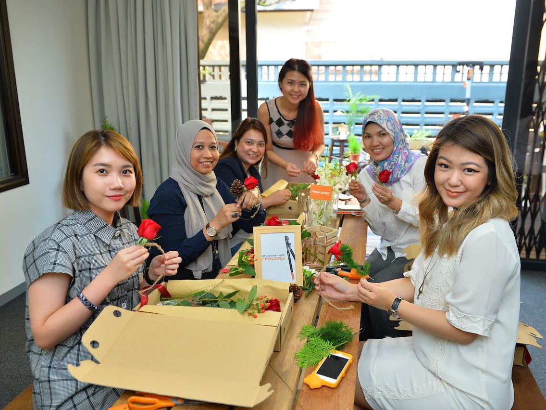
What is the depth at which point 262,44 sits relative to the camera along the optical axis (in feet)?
27.5

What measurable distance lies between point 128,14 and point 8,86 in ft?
4.34

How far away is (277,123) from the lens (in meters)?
3.32

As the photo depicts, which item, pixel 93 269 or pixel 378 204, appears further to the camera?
pixel 378 204

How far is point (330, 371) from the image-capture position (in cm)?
110

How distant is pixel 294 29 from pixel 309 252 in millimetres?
7890

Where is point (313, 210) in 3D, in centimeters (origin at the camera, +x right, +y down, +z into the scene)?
(21, 3, 222)

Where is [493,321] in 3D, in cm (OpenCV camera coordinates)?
(62, 33, 117)

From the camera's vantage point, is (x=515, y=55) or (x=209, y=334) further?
(x=515, y=55)

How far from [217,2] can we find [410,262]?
2.97 meters

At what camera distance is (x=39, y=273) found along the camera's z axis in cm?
121

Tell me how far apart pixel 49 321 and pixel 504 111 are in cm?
365

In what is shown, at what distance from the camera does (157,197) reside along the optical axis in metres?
2.04

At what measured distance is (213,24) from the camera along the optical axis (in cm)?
390

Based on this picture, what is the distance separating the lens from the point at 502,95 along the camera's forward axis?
22.5 ft

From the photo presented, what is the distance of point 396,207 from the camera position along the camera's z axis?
7.47 ft

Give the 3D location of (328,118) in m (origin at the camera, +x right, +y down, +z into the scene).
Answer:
(0.98, -1.53, 7.44)

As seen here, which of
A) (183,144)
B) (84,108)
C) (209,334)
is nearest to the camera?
(209,334)

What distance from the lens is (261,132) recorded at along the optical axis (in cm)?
261

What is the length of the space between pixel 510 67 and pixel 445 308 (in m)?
2.93

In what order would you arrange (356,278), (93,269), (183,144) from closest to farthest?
1. (93,269)
2. (356,278)
3. (183,144)

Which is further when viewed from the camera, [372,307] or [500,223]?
[372,307]

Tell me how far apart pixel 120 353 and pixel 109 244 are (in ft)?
1.53
